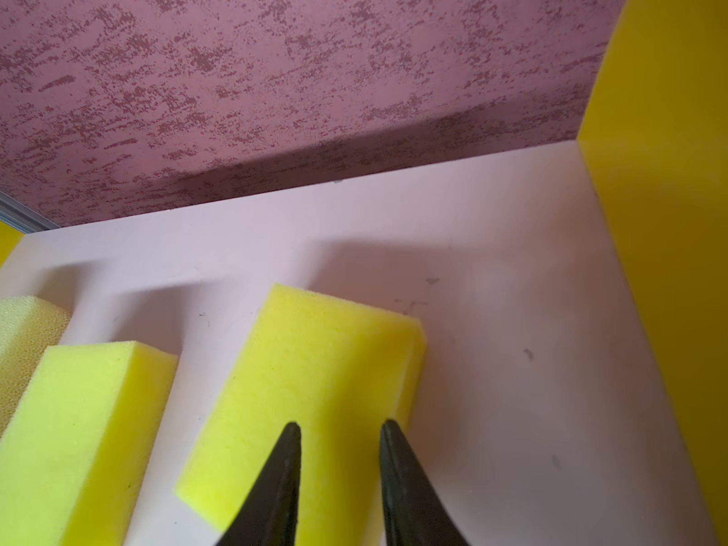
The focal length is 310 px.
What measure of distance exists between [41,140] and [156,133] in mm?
195

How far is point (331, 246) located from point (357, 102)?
0.246m

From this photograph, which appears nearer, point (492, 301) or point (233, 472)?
point (233, 472)

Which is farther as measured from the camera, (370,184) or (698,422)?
(370,184)

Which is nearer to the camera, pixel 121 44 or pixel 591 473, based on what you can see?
pixel 591 473

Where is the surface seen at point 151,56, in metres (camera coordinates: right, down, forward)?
(-0.233, -0.221, 0.308)

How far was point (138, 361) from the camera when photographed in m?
0.144

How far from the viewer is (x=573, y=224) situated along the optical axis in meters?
0.146

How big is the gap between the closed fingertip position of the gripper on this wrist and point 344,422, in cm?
1.0

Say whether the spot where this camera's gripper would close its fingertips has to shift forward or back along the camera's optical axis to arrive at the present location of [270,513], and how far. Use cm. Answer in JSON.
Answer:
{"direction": "back", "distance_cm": 3.3}

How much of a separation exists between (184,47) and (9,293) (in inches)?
11.00

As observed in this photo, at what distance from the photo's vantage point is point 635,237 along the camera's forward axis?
0.123 m

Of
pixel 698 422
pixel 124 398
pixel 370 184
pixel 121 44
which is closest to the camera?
pixel 698 422

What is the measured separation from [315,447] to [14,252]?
1.291 feet

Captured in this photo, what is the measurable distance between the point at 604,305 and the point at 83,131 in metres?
0.590

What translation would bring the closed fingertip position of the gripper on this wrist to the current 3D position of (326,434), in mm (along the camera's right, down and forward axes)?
(-3, 3, 9)

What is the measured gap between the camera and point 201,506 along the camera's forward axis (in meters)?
0.103

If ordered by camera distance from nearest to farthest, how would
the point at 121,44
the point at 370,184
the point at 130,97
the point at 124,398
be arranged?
the point at 124,398 → the point at 370,184 → the point at 121,44 → the point at 130,97

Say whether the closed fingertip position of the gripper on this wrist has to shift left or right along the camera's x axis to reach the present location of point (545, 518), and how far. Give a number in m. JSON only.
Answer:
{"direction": "right", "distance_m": 0.067}

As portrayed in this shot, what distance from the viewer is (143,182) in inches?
18.56

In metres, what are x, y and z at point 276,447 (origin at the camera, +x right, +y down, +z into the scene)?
(-0.024, 0.043, 0.080)

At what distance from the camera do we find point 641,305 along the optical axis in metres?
0.123

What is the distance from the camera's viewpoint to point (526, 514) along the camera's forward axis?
0.347ft

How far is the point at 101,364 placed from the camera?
142 mm

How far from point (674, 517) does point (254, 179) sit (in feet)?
1.595

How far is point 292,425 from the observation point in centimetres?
8.9

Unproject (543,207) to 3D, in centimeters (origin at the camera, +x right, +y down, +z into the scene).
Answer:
(8.4, -2.9, 15.4)
